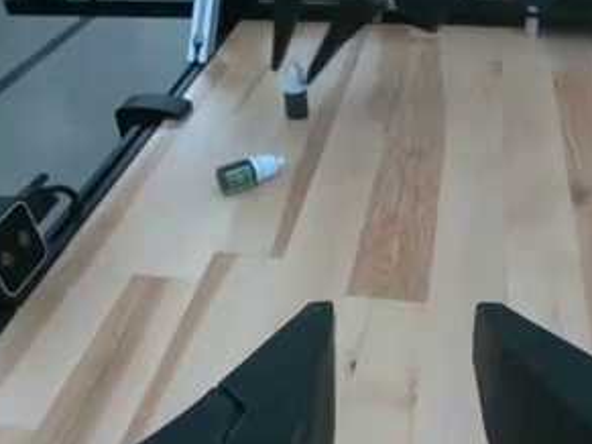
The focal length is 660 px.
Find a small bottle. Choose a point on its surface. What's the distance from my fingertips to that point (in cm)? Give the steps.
Where the fingertips would meet: at (405, 327), depth ≈ 10.9 cm
Small bottle: at (247, 172), depth ≈ 45.9 cm
Ahead = object depth - fingertip depth = 45.9 - 10.9 = 35.0 cm
Right of the fingertips ≈ -7.5 cm
Down from the fingertips ≈ -4.8 cm
Total distance = √(ahead² + right² + down²) = √(35.0² + (-7.5)² + (-4.8)²) = 36.1 cm
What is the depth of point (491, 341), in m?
0.095
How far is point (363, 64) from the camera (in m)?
0.622
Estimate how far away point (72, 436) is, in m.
0.312
